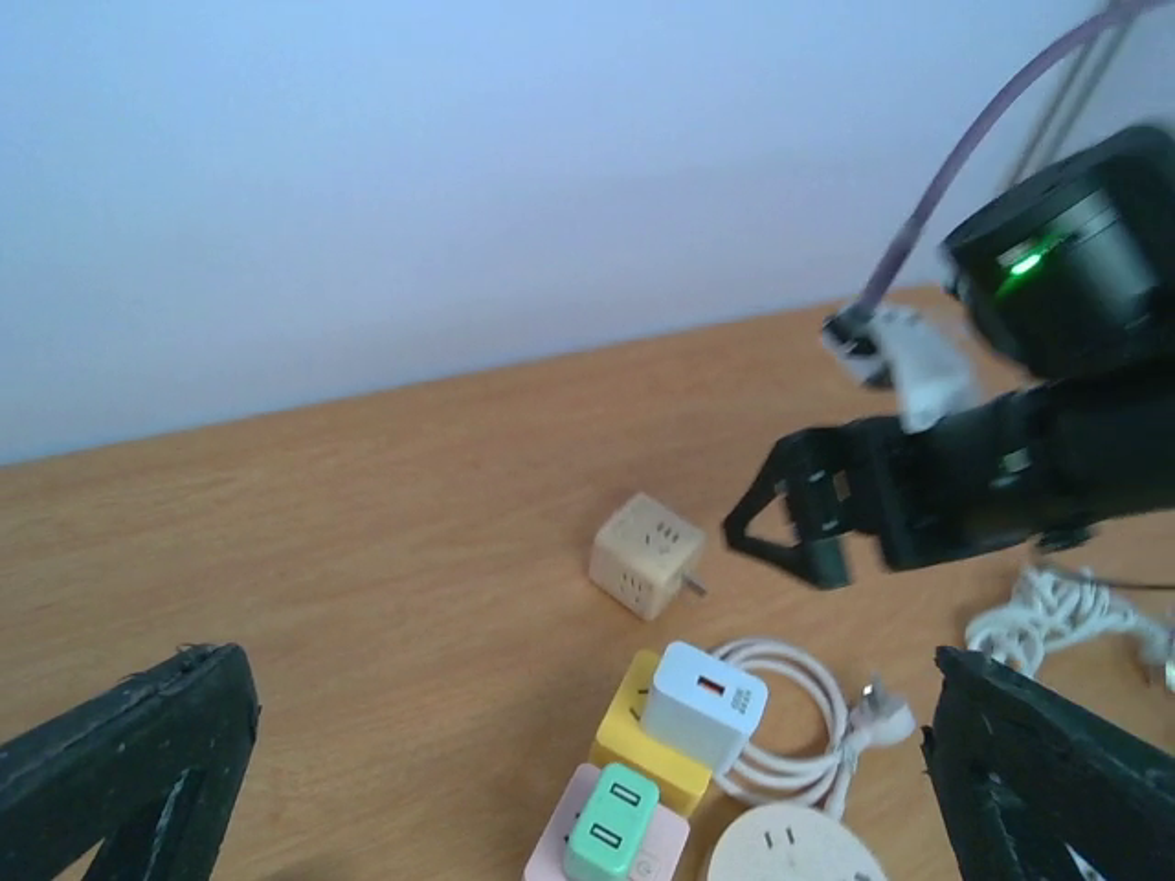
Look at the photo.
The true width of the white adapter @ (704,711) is 0.048 metres.
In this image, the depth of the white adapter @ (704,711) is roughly 0.320 metres.
